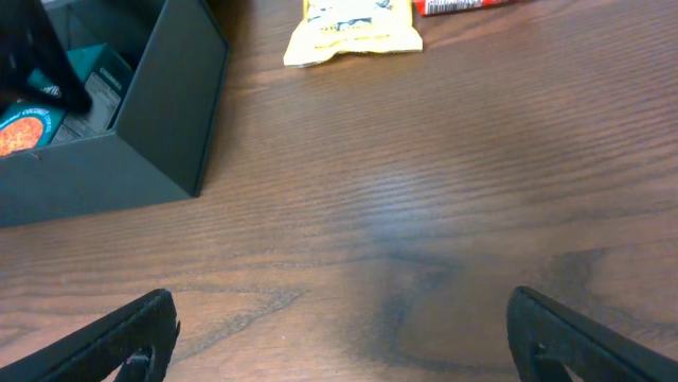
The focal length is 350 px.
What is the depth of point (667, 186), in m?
0.178
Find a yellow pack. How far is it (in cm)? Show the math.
Location: (346, 25)
Endpoints: (292, 34), (411, 18)
Apparent size = sqrt((411 - 292)^2 + (34 - 18)^2) = 120 px
Real size: about 9.8 cm
Depth = focal length * real size / apparent size = 350 * 9.8 / 120 = 28.6 cm
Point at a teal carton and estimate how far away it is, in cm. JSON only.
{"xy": [36, 125], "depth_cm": 27.8}
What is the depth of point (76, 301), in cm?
23.3
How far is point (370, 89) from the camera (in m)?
0.267
